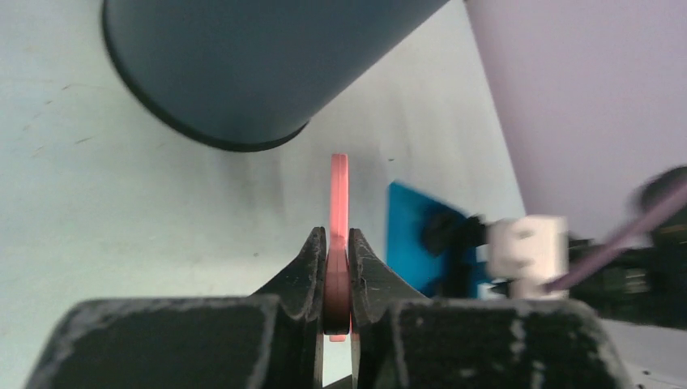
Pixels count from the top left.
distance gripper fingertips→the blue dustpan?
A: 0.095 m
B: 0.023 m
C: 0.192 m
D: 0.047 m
C
